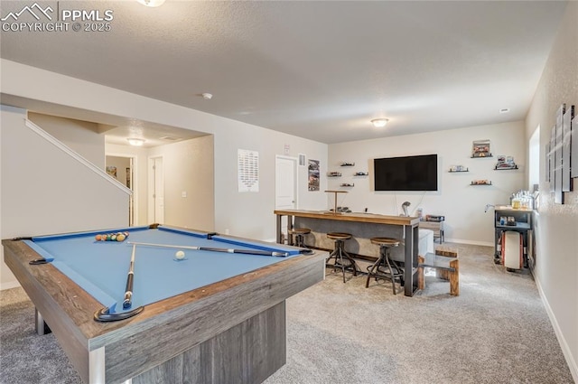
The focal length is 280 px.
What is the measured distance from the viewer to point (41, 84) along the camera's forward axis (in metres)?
3.05

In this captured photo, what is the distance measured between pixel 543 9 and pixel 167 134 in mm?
5106

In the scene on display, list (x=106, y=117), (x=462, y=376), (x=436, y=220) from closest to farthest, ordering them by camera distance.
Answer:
(x=462, y=376) → (x=106, y=117) → (x=436, y=220)

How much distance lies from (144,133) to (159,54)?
109 inches

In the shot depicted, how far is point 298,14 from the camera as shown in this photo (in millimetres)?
2102

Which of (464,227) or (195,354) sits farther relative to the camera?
(464,227)

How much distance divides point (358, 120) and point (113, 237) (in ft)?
14.7

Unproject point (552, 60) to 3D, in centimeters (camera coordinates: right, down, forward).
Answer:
(247, -124, 260)

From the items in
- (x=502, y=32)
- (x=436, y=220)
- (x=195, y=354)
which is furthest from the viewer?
(x=436, y=220)

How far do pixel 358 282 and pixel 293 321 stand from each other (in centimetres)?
134

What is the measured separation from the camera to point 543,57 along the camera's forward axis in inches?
109

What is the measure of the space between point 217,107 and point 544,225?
4.55 metres

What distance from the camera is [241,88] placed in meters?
3.62

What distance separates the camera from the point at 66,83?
323cm

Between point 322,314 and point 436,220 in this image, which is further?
point 436,220

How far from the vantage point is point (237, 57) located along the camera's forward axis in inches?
109

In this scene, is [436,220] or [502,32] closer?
[502,32]

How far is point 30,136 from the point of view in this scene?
3396 mm

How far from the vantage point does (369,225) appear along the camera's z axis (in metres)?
3.71

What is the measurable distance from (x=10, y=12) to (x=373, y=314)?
391cm

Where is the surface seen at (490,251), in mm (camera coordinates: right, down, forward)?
(3841, 1134, 5270)

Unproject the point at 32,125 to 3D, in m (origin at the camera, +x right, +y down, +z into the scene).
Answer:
(-3.17, -0.83, 3.43)

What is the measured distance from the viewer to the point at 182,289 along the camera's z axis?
3.71 ft
